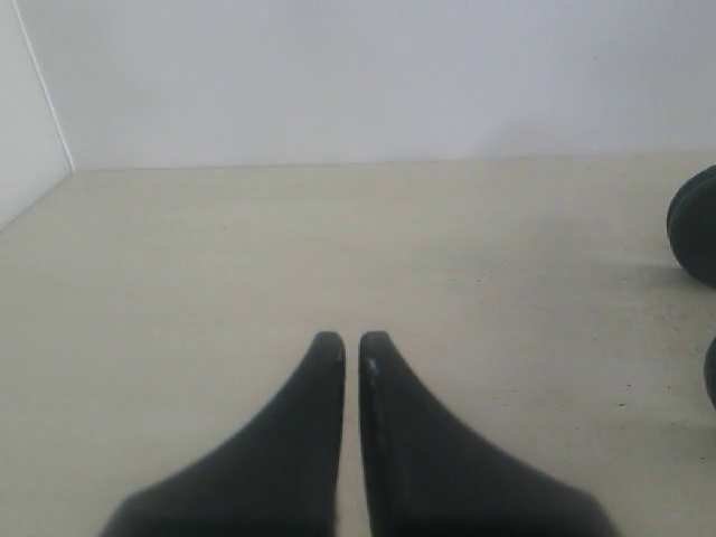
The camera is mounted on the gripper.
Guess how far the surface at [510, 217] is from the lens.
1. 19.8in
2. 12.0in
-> 1. 19.8in
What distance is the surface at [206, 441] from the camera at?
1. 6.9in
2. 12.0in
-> 2. 12.0in
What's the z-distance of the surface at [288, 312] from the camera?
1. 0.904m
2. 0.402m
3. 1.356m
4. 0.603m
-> 2. 0.402m
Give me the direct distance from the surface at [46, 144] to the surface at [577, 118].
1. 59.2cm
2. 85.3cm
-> 1. 59.2cm
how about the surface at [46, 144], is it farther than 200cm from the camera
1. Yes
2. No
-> 2. No
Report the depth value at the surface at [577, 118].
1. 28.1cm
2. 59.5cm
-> 2. 59.5cm
